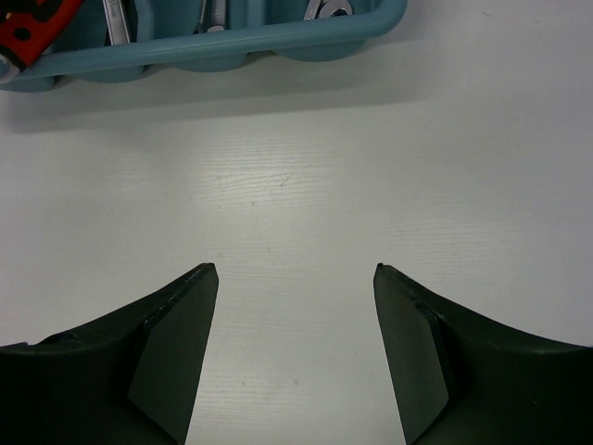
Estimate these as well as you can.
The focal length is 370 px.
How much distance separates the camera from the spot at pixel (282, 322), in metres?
0.36 metres
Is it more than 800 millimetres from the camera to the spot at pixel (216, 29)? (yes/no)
no
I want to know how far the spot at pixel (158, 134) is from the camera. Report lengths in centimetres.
41 centimetres
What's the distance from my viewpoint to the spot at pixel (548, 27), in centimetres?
34 centimetres
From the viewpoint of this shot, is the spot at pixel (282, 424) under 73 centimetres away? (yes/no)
yes
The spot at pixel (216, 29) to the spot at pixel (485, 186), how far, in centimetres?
32 centimetres
